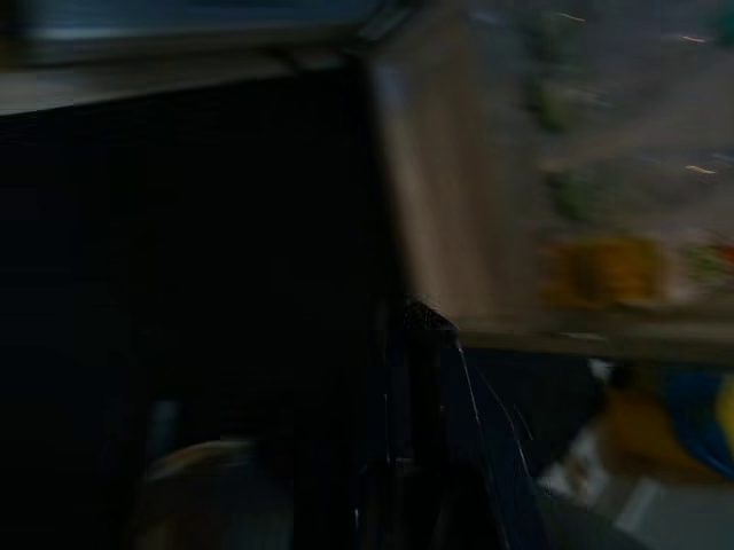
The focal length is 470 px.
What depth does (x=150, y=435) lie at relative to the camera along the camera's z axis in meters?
0.548

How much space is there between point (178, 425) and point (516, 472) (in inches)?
23.10

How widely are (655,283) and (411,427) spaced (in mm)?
472

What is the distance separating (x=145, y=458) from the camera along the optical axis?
541mm

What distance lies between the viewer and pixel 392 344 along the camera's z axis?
0.286ft

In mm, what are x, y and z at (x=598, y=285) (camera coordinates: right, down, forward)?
(242, 16, 496)

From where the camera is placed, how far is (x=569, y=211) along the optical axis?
1.651 feet

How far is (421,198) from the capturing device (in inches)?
31.28

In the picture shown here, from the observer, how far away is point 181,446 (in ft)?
1.850

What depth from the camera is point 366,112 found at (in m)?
0.788

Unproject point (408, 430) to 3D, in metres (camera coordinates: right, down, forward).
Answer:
(0.006, 0.025, 0.073)

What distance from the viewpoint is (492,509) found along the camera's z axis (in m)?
0.062

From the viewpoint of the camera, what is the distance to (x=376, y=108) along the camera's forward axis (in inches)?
31.23

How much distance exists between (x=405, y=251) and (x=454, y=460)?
74.1 centimetres

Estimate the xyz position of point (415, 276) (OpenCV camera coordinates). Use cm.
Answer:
(7.6, 0.9, 80.9)

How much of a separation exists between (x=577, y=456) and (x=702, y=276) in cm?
83.9
